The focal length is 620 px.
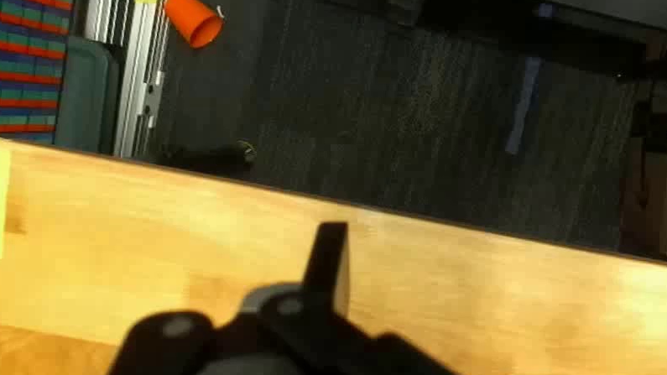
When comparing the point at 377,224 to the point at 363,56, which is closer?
the point at 377,224

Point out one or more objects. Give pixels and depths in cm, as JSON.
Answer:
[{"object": "orange cup", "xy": [193, 18], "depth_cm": 124.2}]

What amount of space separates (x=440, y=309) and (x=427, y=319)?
1.1cm

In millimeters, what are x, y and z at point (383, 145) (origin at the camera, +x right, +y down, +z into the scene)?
(104, -86, 1266)

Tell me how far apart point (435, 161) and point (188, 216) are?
35.71 inches

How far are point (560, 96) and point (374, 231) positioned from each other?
939mm

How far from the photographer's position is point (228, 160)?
131.6 cm

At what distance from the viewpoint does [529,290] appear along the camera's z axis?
0.381 m

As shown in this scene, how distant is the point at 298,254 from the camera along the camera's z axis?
39.1 cm

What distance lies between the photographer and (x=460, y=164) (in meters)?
1.247

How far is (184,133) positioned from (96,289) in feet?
3.086

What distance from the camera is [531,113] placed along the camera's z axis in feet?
3.981

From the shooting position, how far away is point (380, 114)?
1.260 meters

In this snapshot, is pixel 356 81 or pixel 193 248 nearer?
pixel 193 248

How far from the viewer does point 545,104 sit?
3.962ft

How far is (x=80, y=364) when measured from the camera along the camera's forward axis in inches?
16.61

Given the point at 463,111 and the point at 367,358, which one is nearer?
the point at 367,358

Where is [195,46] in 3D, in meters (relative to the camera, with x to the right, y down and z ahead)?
(-0.270, -0.281, 1.277)
